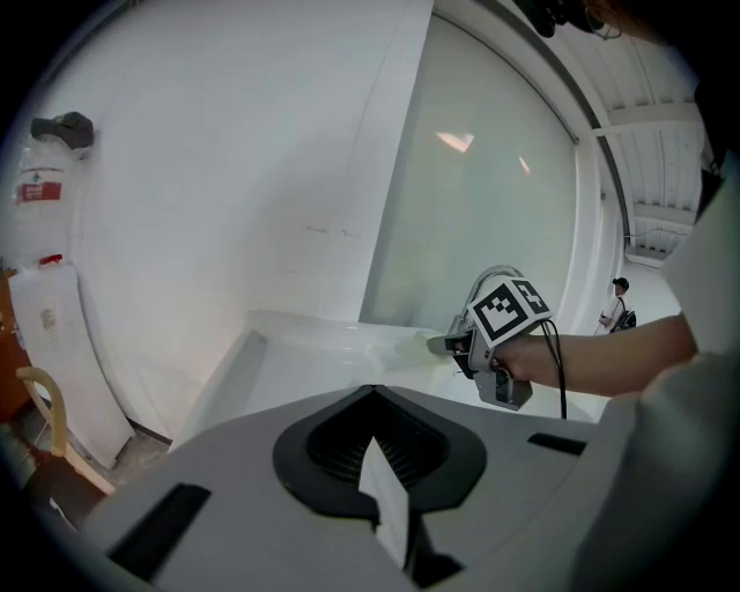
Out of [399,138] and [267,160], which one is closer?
[267,160]

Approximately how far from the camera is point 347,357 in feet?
1.160

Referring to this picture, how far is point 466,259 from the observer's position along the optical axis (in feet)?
1.973

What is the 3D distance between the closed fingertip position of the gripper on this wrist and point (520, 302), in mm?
181

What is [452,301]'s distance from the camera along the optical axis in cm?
63.6

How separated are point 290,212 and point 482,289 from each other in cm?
47.3

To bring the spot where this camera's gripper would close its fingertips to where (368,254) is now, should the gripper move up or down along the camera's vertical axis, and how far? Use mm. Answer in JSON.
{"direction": "up", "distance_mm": 144}

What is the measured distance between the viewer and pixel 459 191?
1.700 feet

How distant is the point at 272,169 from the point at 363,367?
447mm

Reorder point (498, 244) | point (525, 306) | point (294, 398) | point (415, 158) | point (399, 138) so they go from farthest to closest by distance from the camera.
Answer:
point (498, 244), point (415, 158), point (399, 138), point (294, 398), point (525, 306)

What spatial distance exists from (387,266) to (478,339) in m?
0.376

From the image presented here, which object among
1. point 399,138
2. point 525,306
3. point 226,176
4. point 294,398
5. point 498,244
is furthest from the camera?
point 498,244

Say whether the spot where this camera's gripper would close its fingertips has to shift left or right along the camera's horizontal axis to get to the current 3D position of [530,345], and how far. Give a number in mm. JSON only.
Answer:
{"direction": "right", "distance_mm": 196}

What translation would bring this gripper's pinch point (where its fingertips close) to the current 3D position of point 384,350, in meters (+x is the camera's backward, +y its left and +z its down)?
(-0.281, -0.025, 0.073)

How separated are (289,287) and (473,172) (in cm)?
72.1

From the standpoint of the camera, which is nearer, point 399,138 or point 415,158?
point 399,138

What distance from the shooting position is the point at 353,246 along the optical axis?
362mm

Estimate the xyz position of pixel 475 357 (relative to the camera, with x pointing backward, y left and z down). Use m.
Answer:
(-0.200, -0.137, 0.080)

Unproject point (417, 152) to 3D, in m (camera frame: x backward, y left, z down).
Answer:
(-0.450, -0.151, -0.458)

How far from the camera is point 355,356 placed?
0.362 meters

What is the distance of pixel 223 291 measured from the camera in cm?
32.5

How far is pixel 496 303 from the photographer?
0.187m

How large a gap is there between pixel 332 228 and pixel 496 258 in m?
0.681

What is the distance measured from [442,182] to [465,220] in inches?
6.25

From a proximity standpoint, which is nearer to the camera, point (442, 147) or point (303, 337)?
point (303, 337)

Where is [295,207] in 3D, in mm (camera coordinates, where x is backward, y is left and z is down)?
(-315, 151, -179)

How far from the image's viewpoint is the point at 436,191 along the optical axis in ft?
1.644
